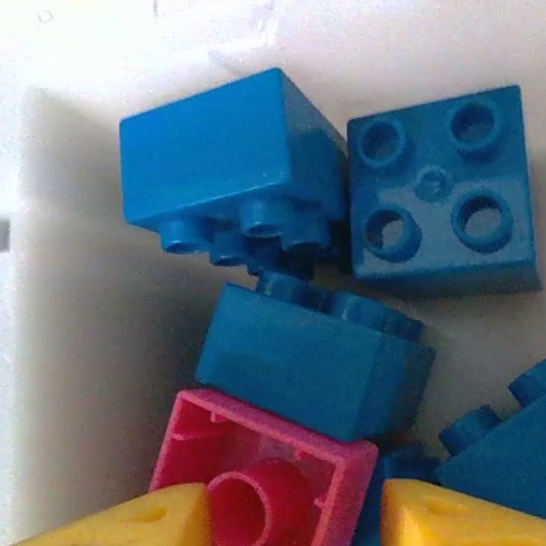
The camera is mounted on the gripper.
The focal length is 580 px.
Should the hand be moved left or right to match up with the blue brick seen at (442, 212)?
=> Right
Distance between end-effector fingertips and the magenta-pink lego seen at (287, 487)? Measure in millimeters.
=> 5 millimeters
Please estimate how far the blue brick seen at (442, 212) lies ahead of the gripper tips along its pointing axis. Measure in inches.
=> 1.0 inches
